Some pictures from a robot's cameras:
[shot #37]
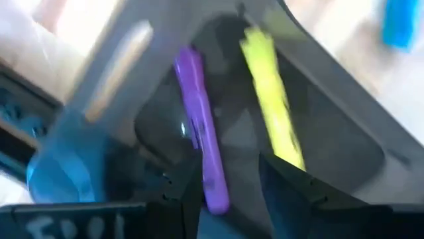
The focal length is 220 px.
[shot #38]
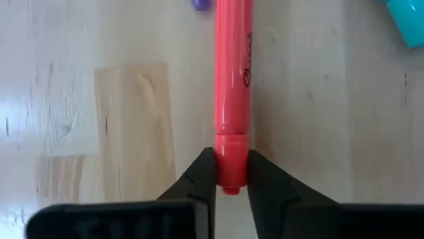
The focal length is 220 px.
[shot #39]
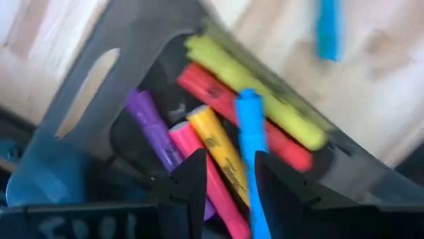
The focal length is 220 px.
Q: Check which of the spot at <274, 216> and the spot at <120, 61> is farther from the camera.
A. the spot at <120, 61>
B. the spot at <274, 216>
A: A
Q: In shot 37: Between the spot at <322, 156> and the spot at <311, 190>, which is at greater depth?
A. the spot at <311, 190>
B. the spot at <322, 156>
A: B
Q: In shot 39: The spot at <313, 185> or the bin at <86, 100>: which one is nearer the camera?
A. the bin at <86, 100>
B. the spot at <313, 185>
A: B
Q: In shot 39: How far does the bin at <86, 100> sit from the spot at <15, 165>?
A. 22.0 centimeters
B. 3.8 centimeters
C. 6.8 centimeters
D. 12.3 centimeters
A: C
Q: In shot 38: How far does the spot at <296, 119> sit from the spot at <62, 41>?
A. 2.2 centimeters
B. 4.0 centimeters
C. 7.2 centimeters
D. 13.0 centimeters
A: D
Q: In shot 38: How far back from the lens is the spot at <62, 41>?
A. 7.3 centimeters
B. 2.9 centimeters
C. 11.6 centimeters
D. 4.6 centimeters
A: C
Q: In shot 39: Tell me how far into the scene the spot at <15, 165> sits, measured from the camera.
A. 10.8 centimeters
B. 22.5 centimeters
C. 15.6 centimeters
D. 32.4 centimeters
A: C
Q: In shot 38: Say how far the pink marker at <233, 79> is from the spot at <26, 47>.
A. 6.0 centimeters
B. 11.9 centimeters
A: B
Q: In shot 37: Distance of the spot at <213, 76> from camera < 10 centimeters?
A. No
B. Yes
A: A
